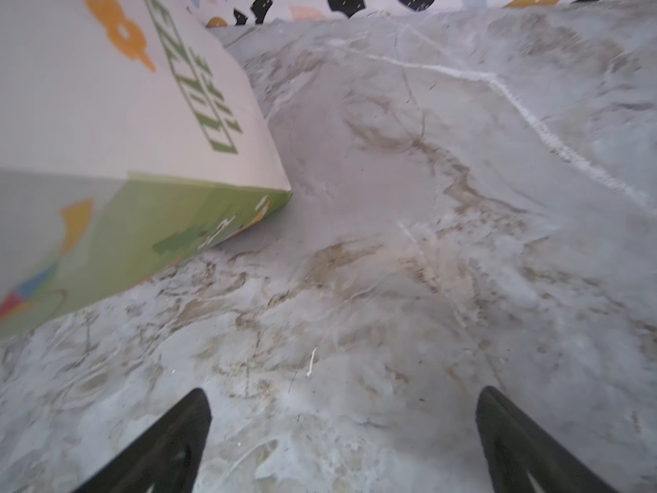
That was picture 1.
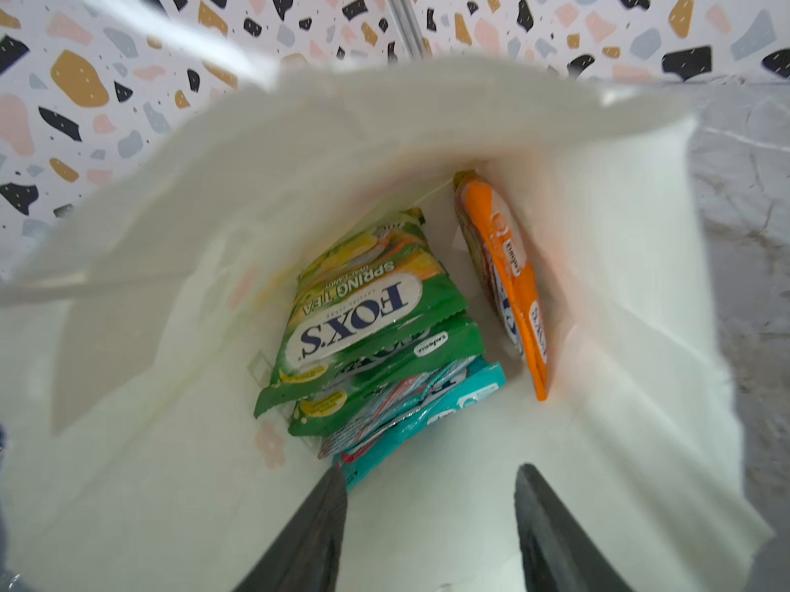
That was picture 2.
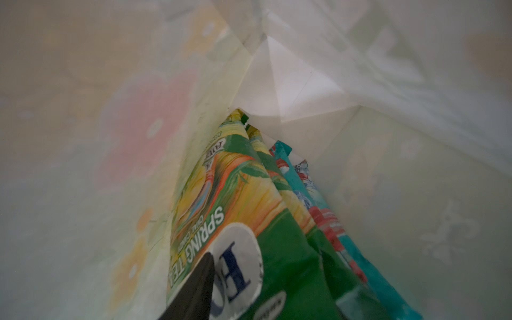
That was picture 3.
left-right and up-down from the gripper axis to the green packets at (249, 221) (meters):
0.000 to the left, then 0.017 up
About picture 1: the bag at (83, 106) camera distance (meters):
0.084
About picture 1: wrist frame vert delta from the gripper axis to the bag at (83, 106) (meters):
0.085 up
